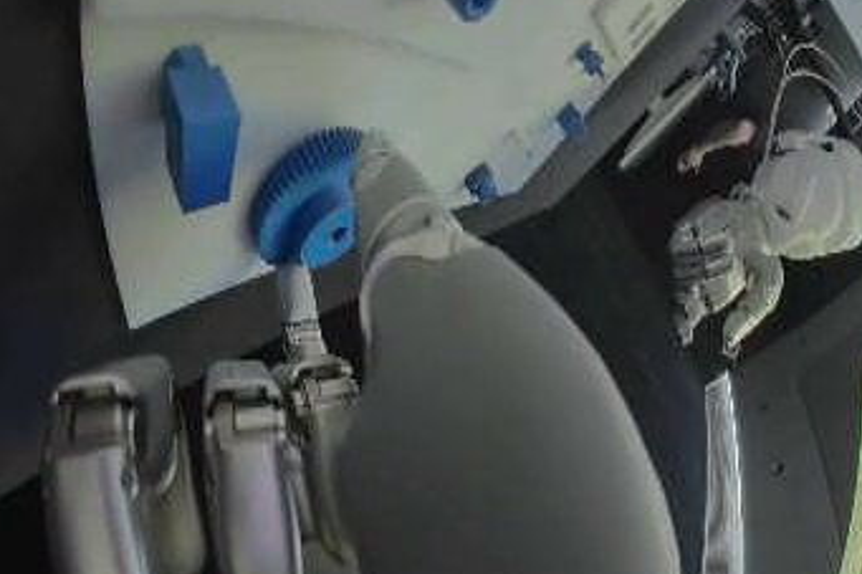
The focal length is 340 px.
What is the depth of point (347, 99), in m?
0.106
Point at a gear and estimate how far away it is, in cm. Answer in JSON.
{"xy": [302, 213], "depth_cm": 11.9}
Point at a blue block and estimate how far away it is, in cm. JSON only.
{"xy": [200, 115], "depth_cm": 5.3}
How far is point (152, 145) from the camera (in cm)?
7.2
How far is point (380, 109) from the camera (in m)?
0.122
